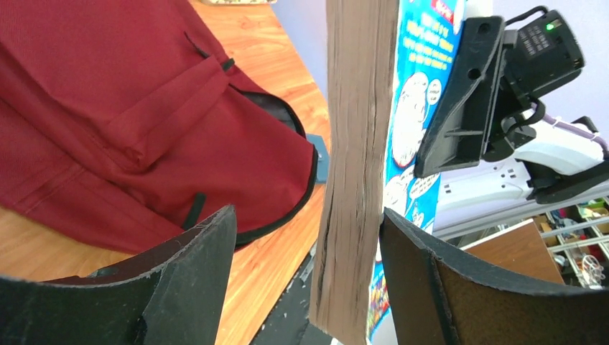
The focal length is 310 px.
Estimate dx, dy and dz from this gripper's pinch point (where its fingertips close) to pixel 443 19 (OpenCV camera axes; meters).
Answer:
(0.076, -0.105, 0.023)

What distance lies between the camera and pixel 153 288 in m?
0.068

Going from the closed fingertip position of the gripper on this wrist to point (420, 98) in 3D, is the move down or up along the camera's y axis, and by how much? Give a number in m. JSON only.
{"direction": "up", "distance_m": 0.059}

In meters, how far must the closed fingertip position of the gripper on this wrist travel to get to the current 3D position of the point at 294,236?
0.379

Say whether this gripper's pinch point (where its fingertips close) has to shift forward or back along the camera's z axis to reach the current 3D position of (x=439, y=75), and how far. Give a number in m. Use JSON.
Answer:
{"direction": "forward", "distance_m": 0.036}

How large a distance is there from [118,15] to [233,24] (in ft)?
1.089

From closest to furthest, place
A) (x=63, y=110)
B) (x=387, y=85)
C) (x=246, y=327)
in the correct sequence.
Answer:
(x=387, y=85) → (x=63, y=110) → (x=246, y=327)

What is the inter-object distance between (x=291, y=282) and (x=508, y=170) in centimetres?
39.9

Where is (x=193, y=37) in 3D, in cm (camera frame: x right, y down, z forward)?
(-16.0, -18.9, 42.4)

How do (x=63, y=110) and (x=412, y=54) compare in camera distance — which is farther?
(x=63, y=110)

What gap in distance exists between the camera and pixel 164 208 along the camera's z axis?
31.3cm

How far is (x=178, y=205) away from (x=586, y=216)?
502.9 centimetres

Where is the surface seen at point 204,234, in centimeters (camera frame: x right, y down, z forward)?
(-3.5, 2.0, 10.3)

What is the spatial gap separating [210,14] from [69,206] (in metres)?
0.445

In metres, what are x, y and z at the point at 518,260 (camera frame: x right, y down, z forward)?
(1.499, 0.610, 2.207)

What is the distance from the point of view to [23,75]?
22.8 centimetres

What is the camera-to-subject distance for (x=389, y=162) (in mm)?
154

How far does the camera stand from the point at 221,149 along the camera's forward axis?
0.367 metres

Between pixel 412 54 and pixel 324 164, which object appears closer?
pixel 412 54

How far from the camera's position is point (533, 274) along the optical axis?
213.5 cm

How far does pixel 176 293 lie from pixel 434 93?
172 millimetres

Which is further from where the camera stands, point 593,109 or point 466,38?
point 593,109

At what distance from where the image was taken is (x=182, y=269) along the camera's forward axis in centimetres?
8.3

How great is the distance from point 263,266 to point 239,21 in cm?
49.7

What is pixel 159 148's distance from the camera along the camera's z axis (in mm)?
298

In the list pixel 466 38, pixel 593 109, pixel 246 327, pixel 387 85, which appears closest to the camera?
pixel 387 85

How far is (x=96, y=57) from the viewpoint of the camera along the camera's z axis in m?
0.273
